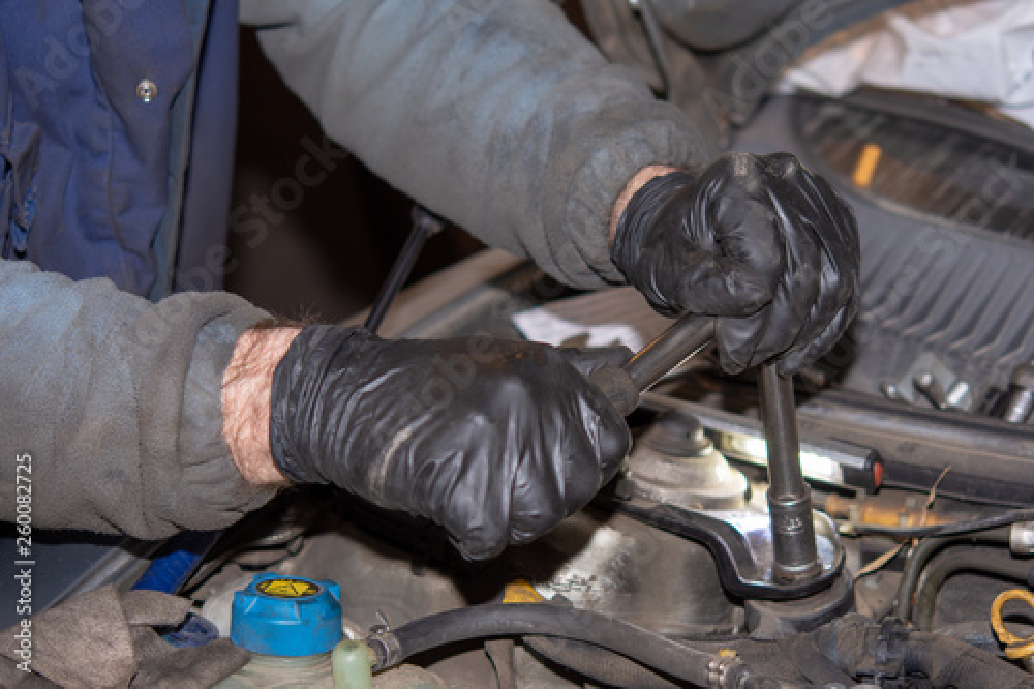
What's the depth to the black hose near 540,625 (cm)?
About 75.1 cm
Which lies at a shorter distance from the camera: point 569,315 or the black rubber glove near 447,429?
The black rubber glove near 447,429
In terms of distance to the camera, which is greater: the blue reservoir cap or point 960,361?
Point 960,361
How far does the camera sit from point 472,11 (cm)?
About 103.0 cm
